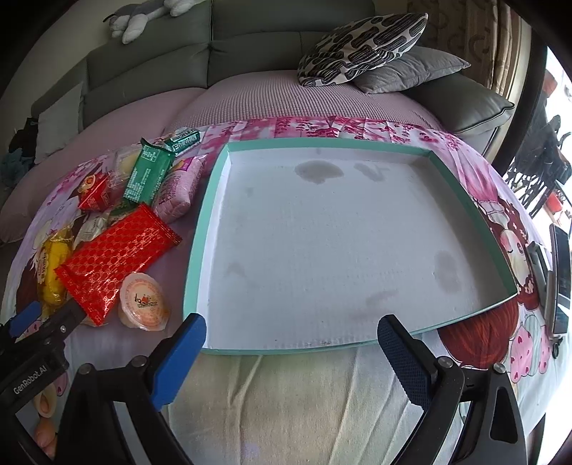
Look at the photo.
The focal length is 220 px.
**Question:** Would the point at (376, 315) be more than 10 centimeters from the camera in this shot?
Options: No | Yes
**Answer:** Yes

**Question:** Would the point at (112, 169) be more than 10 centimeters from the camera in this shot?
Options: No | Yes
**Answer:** Yes

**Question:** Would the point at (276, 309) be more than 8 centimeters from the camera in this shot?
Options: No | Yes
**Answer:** Yes

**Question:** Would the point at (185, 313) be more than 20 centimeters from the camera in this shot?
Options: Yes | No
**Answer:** No

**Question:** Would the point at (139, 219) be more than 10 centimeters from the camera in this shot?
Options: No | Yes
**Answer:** Yes

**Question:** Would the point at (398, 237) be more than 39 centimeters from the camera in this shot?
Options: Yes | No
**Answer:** No

